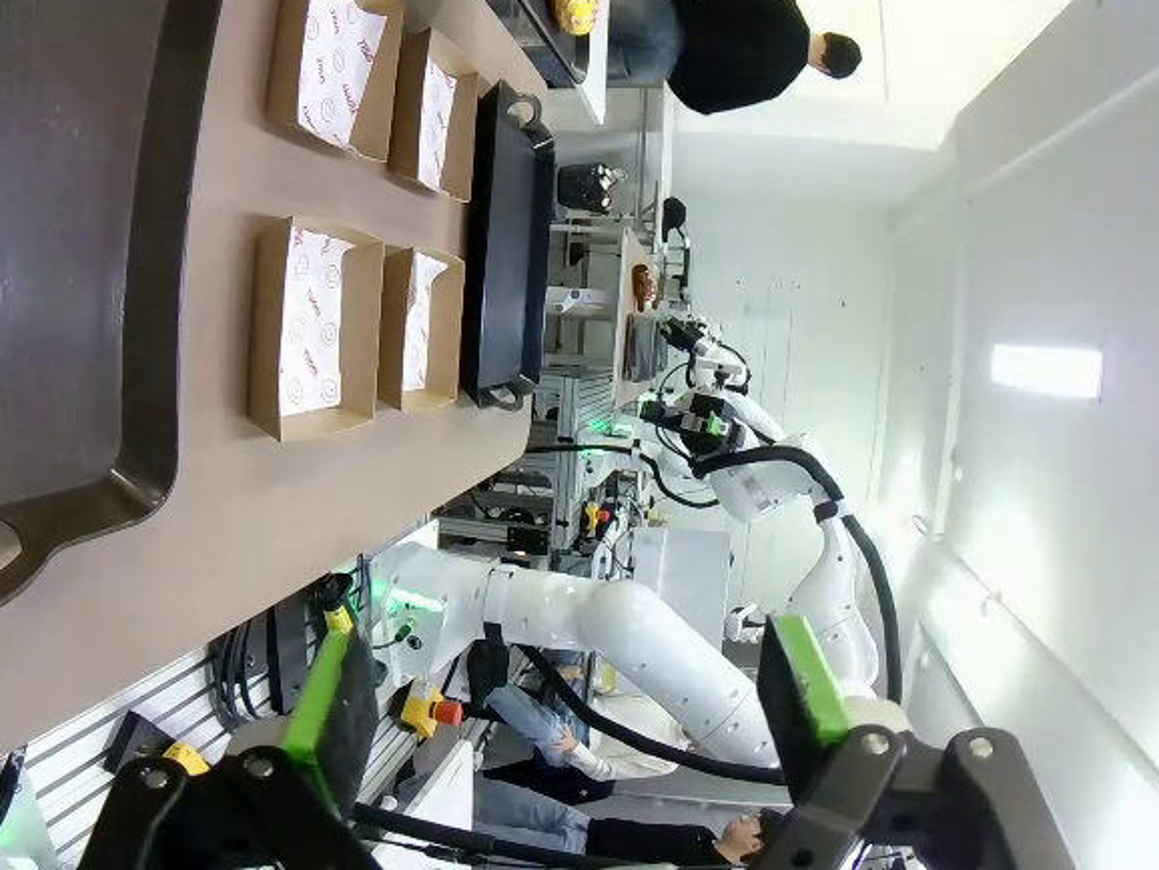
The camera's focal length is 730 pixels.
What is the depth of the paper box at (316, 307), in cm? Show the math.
True size ≈ 15.6 cm
Edges: (309, 437), (322, 221)
Apparent size = √((322 - 309)² + (437 - 221)²) = 216 px
Distance = focal length · true size / apparent size = 730 · 15.6 / 216 = 52.7 cm
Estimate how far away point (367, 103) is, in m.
0.55
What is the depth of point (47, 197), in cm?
26.1
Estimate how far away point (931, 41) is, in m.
3.56
